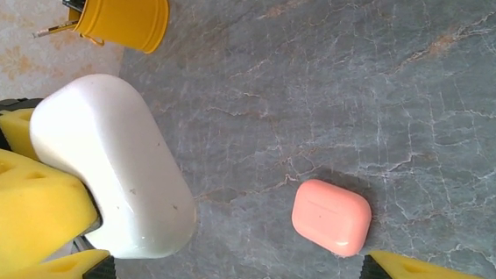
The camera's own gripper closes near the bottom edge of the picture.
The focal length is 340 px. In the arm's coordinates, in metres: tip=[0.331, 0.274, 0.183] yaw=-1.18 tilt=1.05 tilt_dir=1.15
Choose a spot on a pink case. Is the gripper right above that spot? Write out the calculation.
Pink case: at (331, 215)
Spot straight below the gripper: (456, 239)
Gap right in the image ≈ -0.069 m
Gap up in the image ≈ 0.014 m
Image right, in the arm's axes = (cos(yaw), sin(yaw)) = (cos(-1.18), sin(-1.18)) = (0.381, -0.925)
Image up, in the arm's axes = (-sin(yaw), cos(yaw)) = (0.925, 0.381)
Move = gap right × image right + gap up × image up = -0.069 × (0.381, -0.925) + 0.014 × (0.925, 0.381) = (-0.013, 0.069) m
New position = tip + move = (0.331, 0.274) + (-0.013, 0.069) = (0.318, 0.343) m
Length of the move = √((-0.013)² + 0.069²) = 0.070 m
Lined up (within 0.02 m)? 0.070 ≥ 0.02, so no
